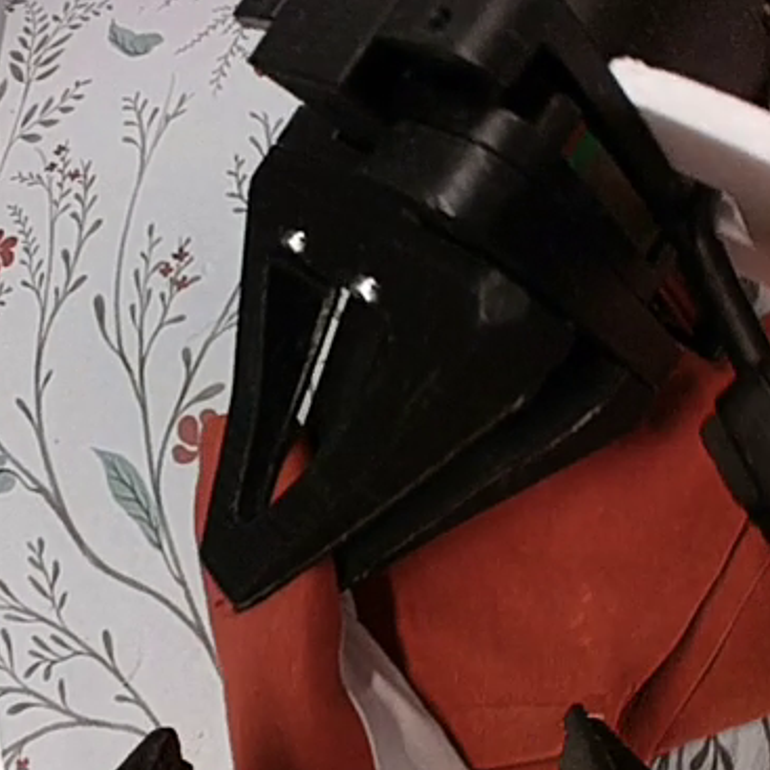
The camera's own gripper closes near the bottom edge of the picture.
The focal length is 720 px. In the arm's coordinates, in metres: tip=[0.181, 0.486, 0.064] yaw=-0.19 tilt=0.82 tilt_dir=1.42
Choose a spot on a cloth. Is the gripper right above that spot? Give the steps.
Cloth: at (617, 588)
Where the gripper would land: (382, 742)
Offset right in the picture: about 0.049 m
Offset up in the picture: about 0.028 m
Picture right, in the arm's axes = (cos(yaw), sin(yaw)) = (cos(-0.19), sin(-0.19)) = (0.982, -0.189)
Picture up, in the arm's axes = (-sin(yaw), cos(yaw)) = (0.189, 0.982)
Move = offset right * picture right + offset up * picture up = 0.049 * (0.982, -0.189) + 0.028 * (0.189, 0.982) = (0.053, 0.018) m
New position = tip + move = (0.181, 0.486) + (0.053, 0.018) = (0.234, 0.504) m
Length of the move = sqrt(0.053^2 + 0.018^2) = 0.056 m
Lined up (within 0.02 m)? 0.056 >= 0.02, so no
